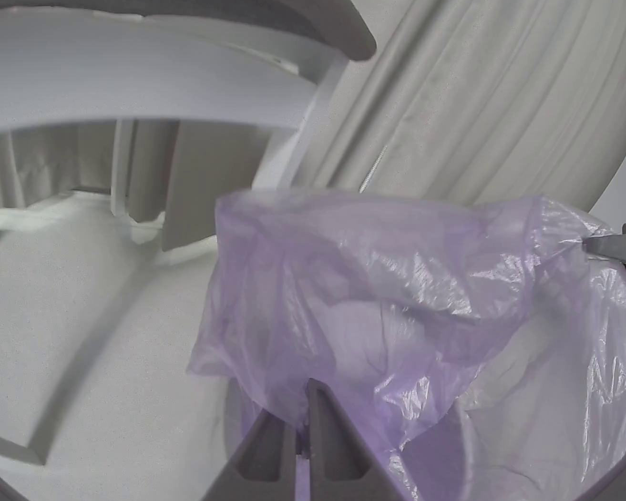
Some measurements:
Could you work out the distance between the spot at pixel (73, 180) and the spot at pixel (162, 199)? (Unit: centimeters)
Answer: approximately 23.5 cm
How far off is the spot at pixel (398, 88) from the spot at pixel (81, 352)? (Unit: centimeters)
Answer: approximately 64.6 cm
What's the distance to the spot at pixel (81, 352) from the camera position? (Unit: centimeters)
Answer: approximately 25.3 cm
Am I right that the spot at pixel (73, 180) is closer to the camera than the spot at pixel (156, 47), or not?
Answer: no
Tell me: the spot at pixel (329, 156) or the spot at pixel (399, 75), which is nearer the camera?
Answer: the spot at pixel (399, 75)
